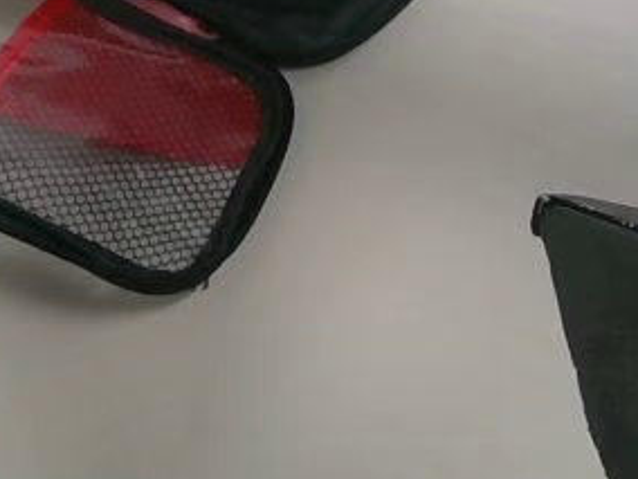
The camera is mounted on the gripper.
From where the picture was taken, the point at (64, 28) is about 352 millimeters away.
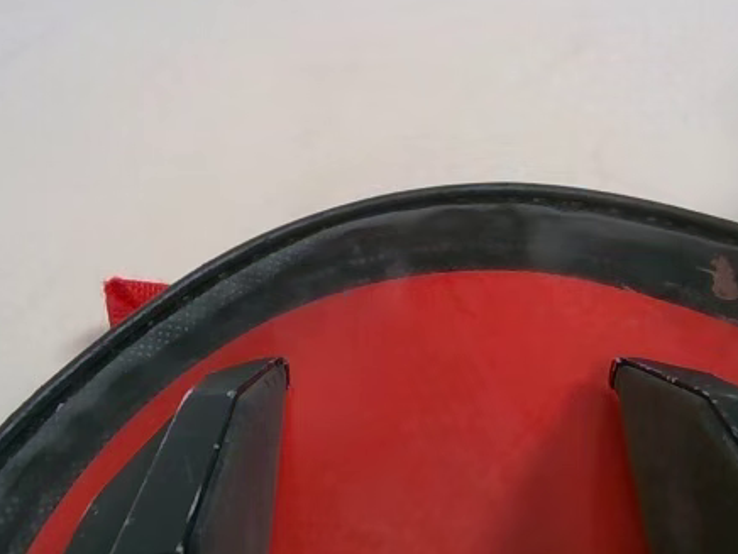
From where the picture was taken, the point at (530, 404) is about 110 millimeters away.
